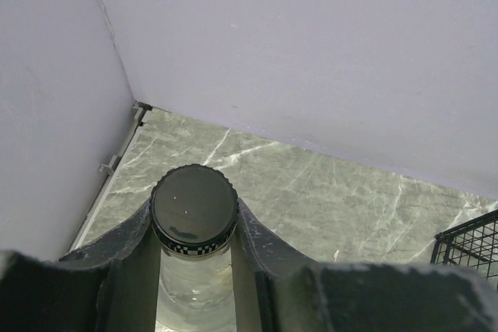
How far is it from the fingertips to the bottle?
Approx. 1.4in.

